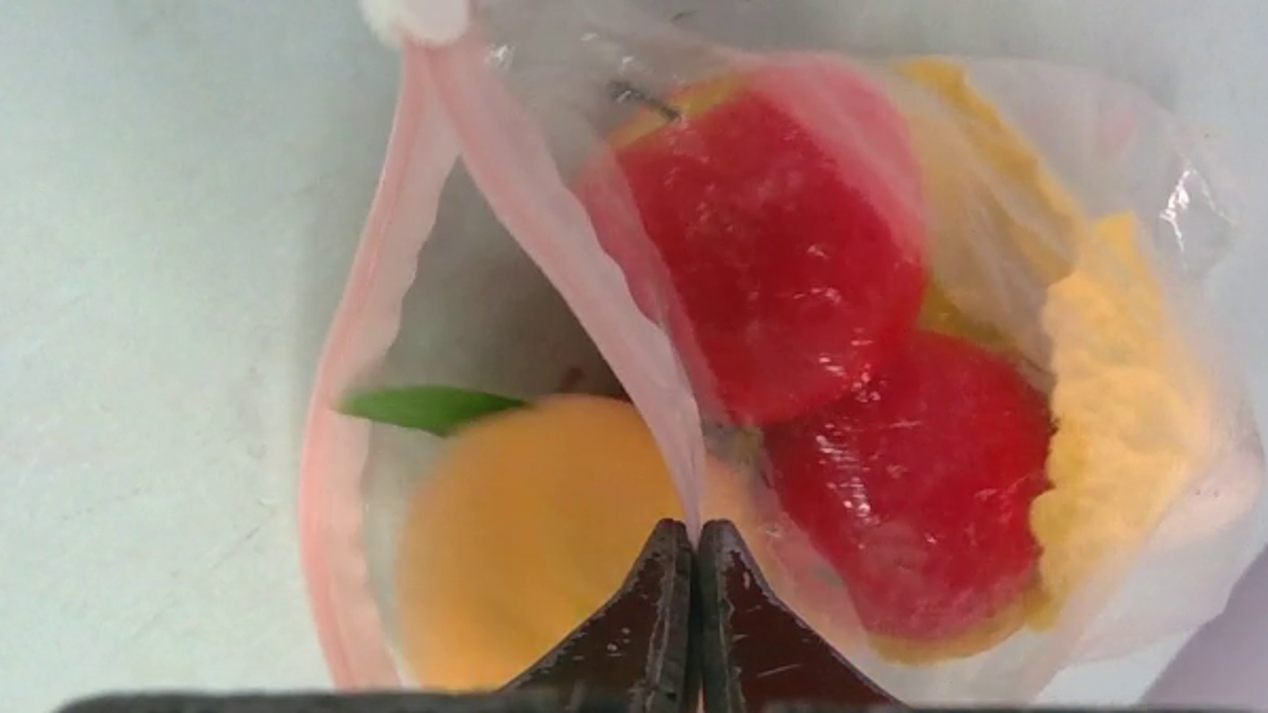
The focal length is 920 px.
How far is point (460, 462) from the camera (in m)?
0.17
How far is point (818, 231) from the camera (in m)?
0.18
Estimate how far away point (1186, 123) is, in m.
0.38
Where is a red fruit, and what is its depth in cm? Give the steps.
Location: (911, 464)
Opposite edges: (828, 557), (1048, 414)
Span in the image = √((1048 - 828)² + (557 - 414)²) = 262 px
Actual span ≈ 6.0 cm
Depth = focal length · actual span / span in the image = 920 · 6.0 / 262 = 21.1 cm
